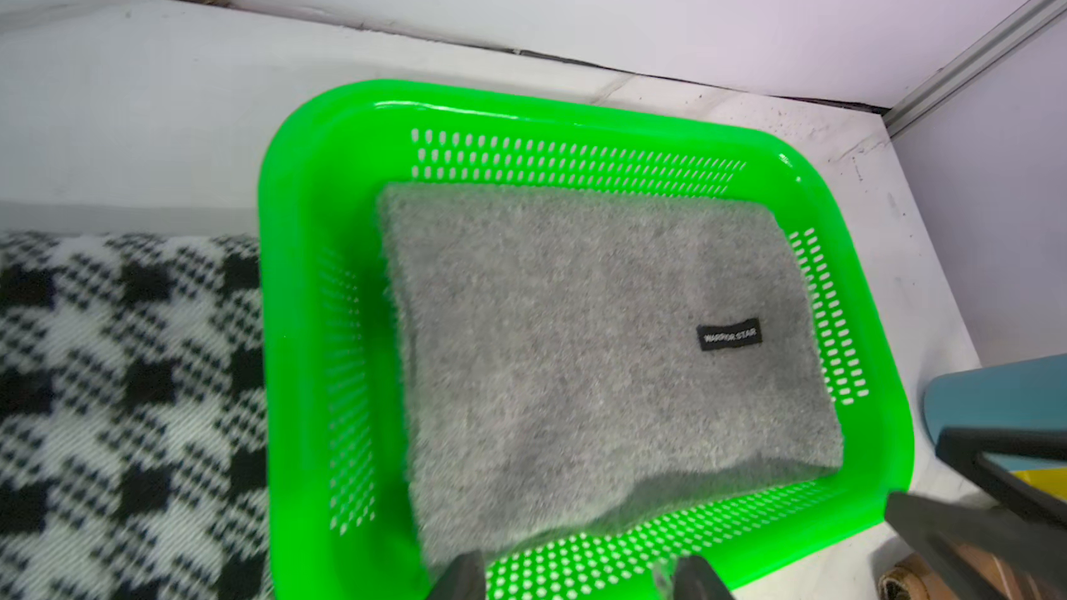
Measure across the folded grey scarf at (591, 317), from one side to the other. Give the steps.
Real size ≈ 19.9 cm
Edge pixels: (562, 188), (639, 526)
Size in the image = √((639 − 562)² + (526 − 188)²) = 347 px
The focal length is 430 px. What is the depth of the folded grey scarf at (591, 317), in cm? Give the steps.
Depth = focal length × real size ÷ size in the image = 430 × 19.9 ÷ 347 = 24.7 cm
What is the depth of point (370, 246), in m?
0.252
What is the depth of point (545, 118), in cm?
24.4
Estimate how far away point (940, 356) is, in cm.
49.2
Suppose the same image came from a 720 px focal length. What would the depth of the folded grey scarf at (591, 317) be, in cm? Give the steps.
Depth = focal length × real size ÷ size in the image = 720 × 19.9 ÷ 347 = 41.3 cm
